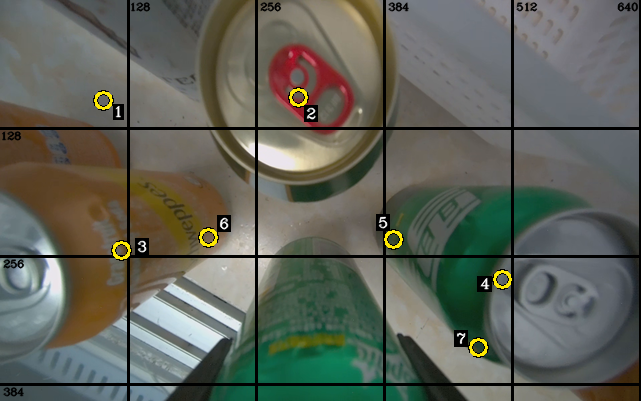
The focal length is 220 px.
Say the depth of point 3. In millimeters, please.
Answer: Around 82 mm.
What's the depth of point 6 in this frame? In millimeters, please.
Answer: About 143 mm.
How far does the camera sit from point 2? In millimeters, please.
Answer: Its depth is about 62 mm.
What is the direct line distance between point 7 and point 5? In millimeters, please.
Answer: About 66 mm.
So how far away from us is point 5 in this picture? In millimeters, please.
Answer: Close to 136 mm.
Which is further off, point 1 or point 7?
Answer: The farther one is point 1.
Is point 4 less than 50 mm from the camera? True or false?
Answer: False
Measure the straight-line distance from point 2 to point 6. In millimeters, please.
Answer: 113 mm
